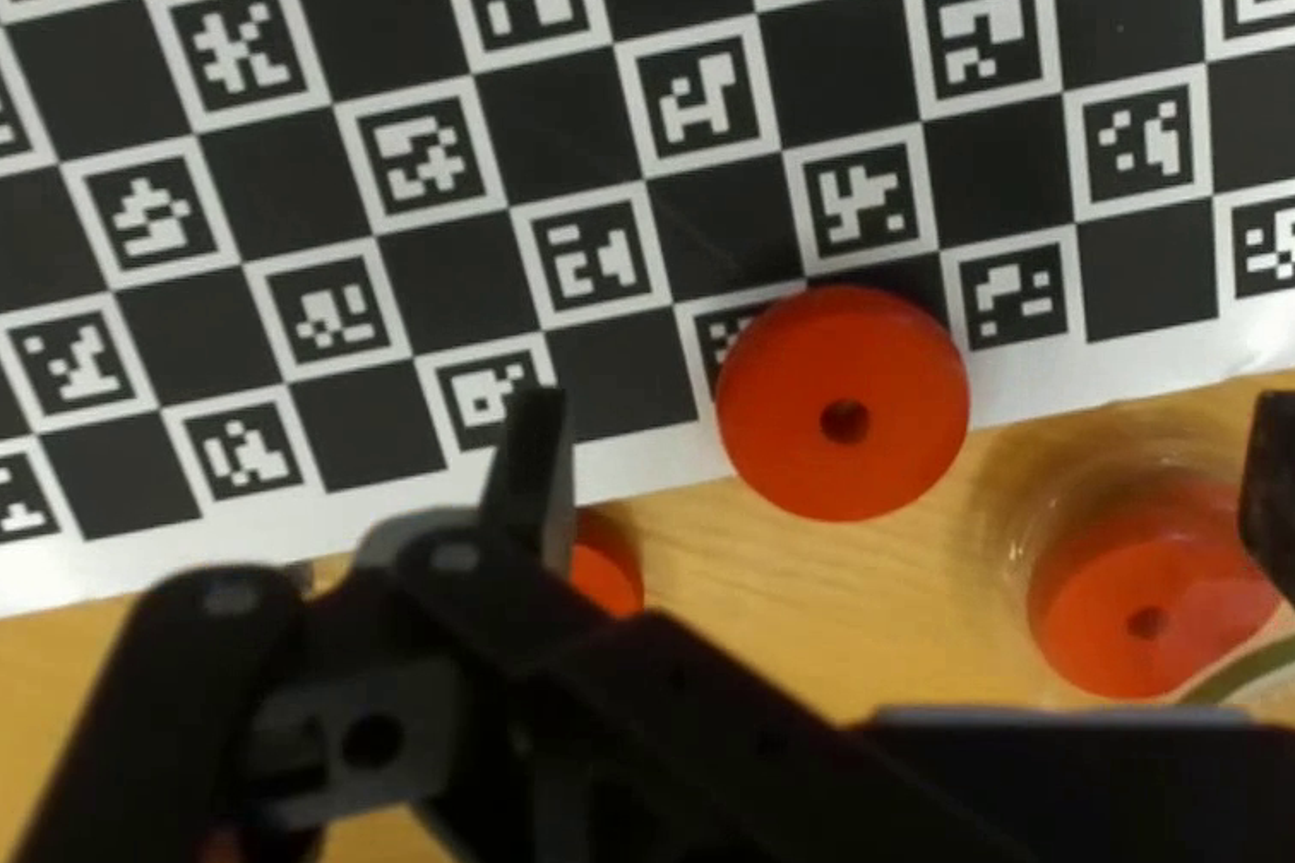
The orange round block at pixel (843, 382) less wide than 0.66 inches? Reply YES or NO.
NO.

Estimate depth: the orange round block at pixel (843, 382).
7.1 inches.

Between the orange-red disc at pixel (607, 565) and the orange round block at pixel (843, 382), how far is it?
2.5 inches.

